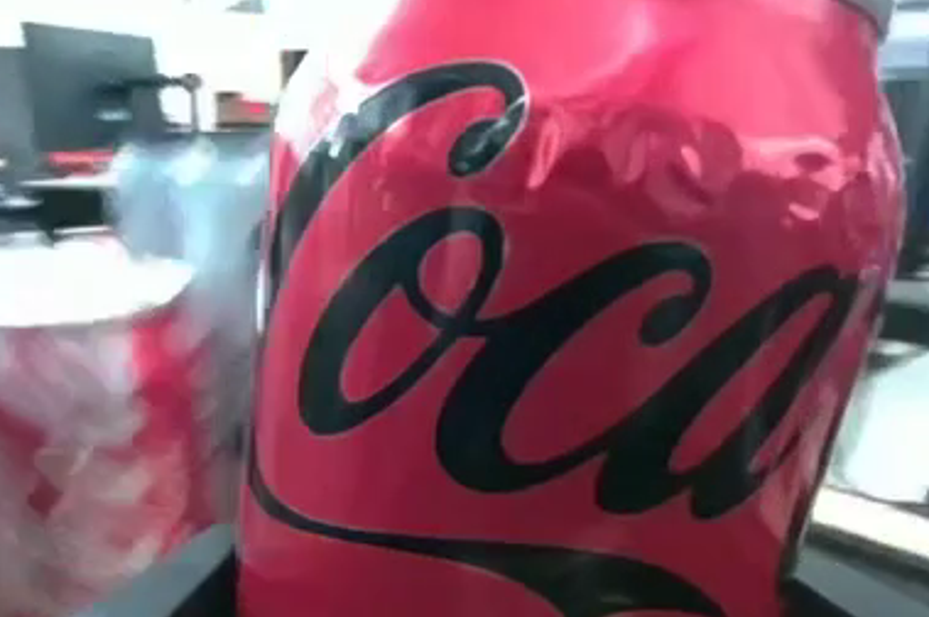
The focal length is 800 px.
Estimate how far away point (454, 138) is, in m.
0.063
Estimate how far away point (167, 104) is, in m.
3.092
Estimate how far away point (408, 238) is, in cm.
6.6
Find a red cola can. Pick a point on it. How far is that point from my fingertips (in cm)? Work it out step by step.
Where the fingertips would meet: pixel (487, 562), depth ≈ 11.0 cm
Red cola can: pixel (567, 392), depth ≈ 6.6 cm
Forward = object depth - fingertip depth = 6.6 - 11.0 = -4.4 cm
Right of the fingertips ≈ 0.3 cm
Down from the fingertips ≈ -2.2 cm
Straight-line distance = sqrt(forward^2 + right^2 + down^2) = sqrt((-4.4)^2 + 0.3^2 + (-2.2)^2) = 4.9 cm
